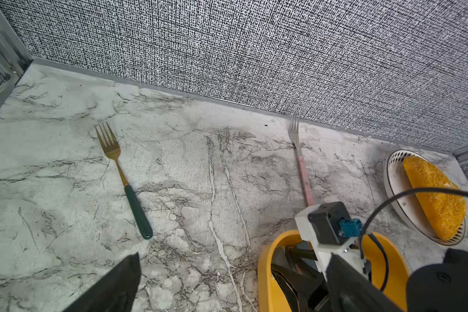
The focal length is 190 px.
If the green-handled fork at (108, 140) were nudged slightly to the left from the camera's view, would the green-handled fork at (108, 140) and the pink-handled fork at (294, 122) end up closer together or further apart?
Further apart.
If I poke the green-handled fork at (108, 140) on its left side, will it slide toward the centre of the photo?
Yes.
